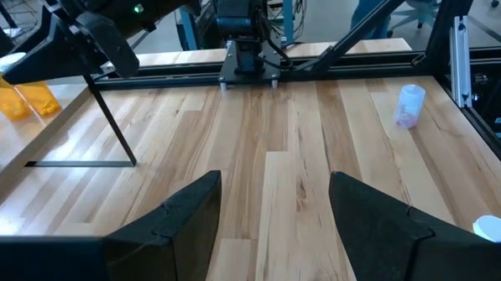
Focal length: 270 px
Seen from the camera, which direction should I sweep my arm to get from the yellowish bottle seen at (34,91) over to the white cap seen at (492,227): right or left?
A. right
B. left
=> A
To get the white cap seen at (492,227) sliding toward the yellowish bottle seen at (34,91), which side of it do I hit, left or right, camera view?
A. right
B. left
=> A
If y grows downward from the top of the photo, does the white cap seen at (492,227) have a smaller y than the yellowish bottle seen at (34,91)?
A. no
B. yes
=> A
